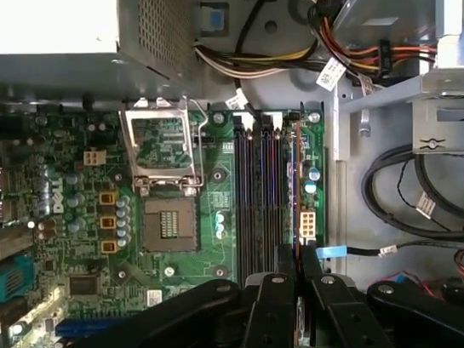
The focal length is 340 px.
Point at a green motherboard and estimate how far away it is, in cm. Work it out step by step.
Location: (120, 247)
Edges: (32, 231), (324, 220)
Span in pixels = sqrt((324 - 32)**2 + (231 - 220)**2) = 292 px
Actual span ~ 22.1 cm
Distance from the camera = focal length * actual span / span in pixels = 340 * 22.1 / 292 = 25.7 cm
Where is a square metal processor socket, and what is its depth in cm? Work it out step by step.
Location: (168, 228)
Edges: (143, 226), (196, 224)
Span in pixels = sqrt((196 - 143)**2 + (226 - 224)**2) = 53 px
Actual span ~ 4.0 cm
Distance from the camera = focal length * actual span / span in pixels = 340 * 4.0 / 53 = 25.7 cm
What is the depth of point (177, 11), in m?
0.188
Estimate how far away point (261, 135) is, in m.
0.246
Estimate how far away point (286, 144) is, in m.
0.252
